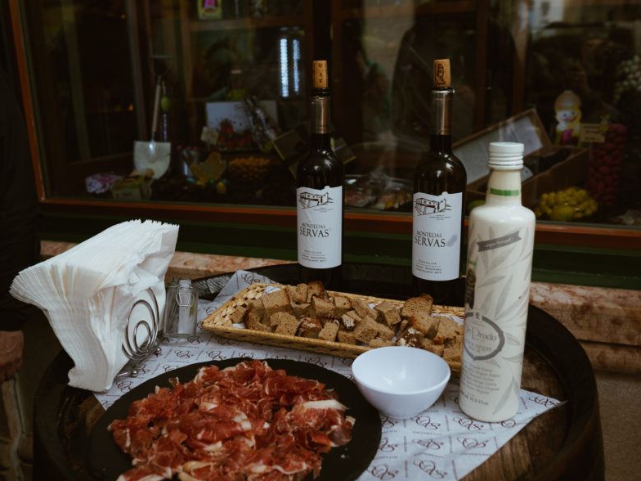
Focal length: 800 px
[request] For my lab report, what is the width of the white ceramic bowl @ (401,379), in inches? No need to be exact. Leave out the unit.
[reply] 5
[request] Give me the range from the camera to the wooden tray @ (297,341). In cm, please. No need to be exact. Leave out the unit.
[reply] 108
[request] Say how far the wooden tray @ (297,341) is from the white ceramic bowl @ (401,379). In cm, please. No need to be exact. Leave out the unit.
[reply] 17
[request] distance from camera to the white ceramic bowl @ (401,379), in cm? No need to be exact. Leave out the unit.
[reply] 97
